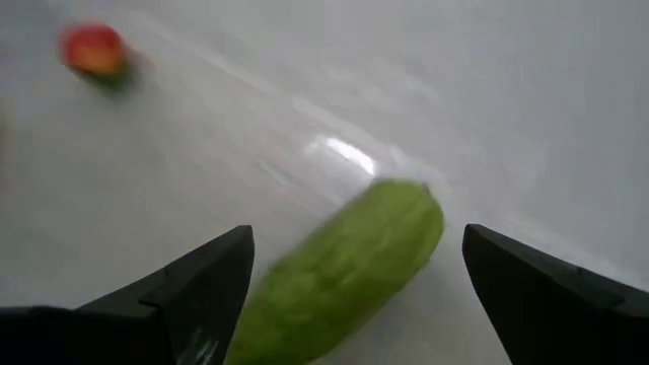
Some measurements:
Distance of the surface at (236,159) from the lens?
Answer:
0.193 m.
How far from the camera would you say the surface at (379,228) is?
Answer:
0.136 m.
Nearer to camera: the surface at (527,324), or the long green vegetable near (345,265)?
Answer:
The surface at (527,324).
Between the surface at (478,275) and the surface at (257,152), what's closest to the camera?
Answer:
The surface at (478,275).
